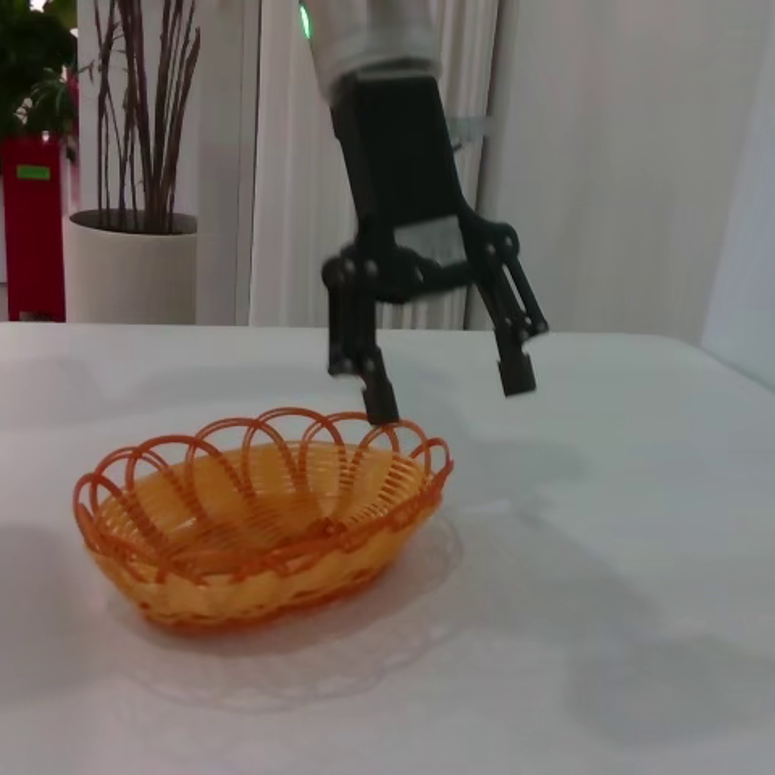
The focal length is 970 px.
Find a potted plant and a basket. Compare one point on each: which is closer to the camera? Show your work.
Potted plant: pixel (129, 249), depth: about 211.3 cm
Basket: pixel (265, 528), depth: about 45.6 cm
Depths: 45.6 < 211.3
Answer: basket
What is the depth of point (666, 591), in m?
0.445
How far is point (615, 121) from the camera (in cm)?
122.9
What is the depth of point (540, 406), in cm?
67.3
